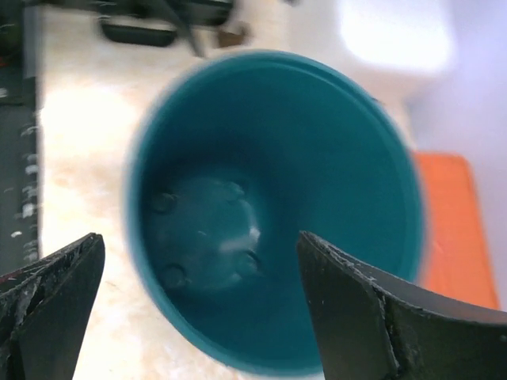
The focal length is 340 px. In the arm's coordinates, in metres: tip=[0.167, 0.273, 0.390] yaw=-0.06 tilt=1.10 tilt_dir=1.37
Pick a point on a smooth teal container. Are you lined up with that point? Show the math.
Smooth teal container: pixel (271, 157)
Spot straight below the gripper: (131, 258)
Offset right in the picture ≈ 0.156 m
Offset up in the picture ≈ 0.125 m
Picture right, in the arm's axes = (cos(yaw), sin(yaw)) = (cos(-0.06), sin(-0.06)) = (0.998, -0.060)
Picture up, in the arm's axes = (-sin(yaw), cos(yaw)) = (0.060, 0.998)
Move = offset right × picture right + offset up × picture up = 0.156 × (0.998, -0.060) + 0.125 × (0.060, 0.998) = (0.163, 0.115) m
Goal = tip + move = (0.167, 0.273) + (0.163, 0.115) = (0.330, 0.388) m
Length of the move = √(0.163² + 0.115²) = 0.199 m
Lined up (within 0.02 m)? 0.199 ≥ 0.02, so no
